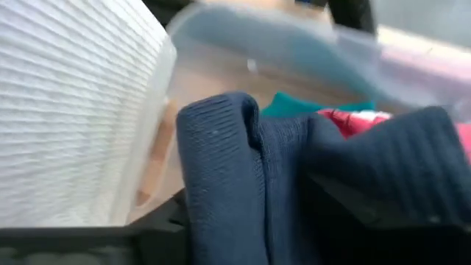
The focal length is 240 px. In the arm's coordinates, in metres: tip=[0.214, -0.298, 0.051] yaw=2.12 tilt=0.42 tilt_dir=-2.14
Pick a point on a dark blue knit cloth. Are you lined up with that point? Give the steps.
Dark blue knit cloth: at (243, 169)
Where the gripper would land: (263, 172)
Gap right in the picture ~ -0.002 m
Gap up in the picture ~ 0.006 m
Picture right, in the arm's axes = (cos(yaw), sin(yaw)) = (cos(2.12), sin(2.12)) = (-0.522, 0.853)
Picture up, in the arm's axes = (-sin(yaw), cos(yaw)) = (-0.853, -0.522)
Move = gap right * picture right + gap up * picture up = -0.002 * (-0.522, 0.853) + 0.006 * (-0.853, -0.522) = (-0.004, -0.005) m
New position = tip + move = (0.214, -0.298) + (-0.004, -0.005) = (0.210, -0.303) m
Distance to move = sqrt((-0.004)**2 + (-0.005)**2) = 0.006 m
Lined up (within 0.02 m)? 0.006 < 0.02, so yes
